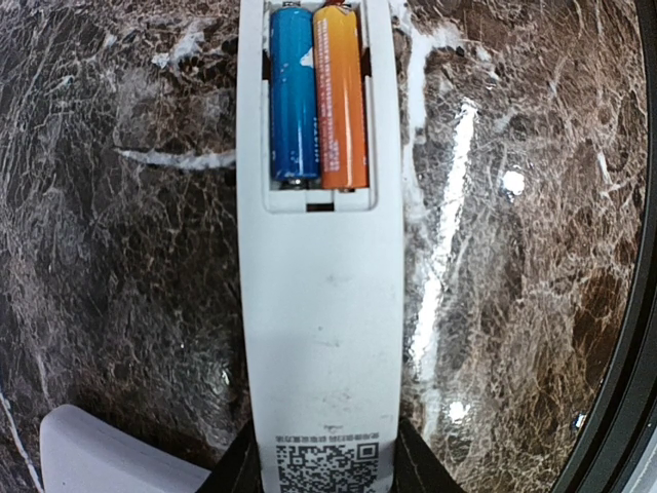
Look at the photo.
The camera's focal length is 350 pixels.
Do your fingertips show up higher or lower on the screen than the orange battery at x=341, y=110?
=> lower
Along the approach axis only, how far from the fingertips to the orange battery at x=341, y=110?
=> 1.3 centimeters
